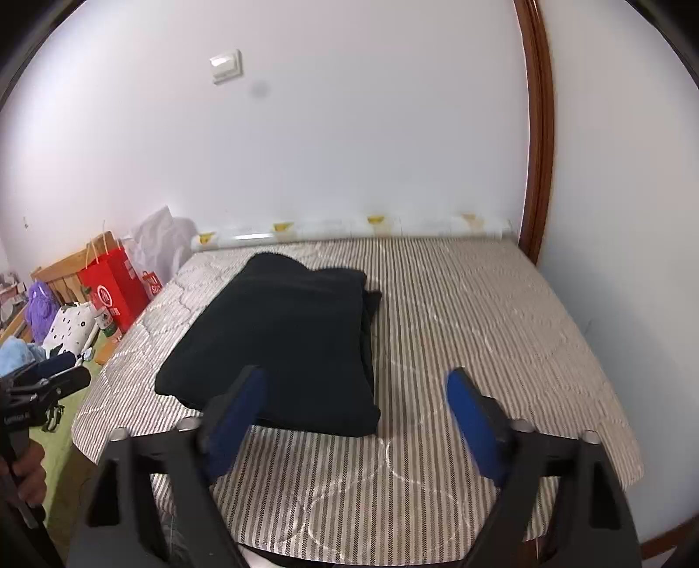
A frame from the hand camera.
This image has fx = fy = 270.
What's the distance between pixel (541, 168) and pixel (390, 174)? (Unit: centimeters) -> Around 44.0 centimeters, point to point.
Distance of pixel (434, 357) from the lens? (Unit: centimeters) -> I'd say 35.1 centimeters.
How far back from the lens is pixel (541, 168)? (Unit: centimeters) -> That's 55.3 centimeters.
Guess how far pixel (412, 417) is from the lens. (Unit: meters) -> That's 0.281 meters.
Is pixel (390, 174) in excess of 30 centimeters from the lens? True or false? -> True.
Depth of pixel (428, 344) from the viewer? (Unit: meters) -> I'd say 0.370 meters.
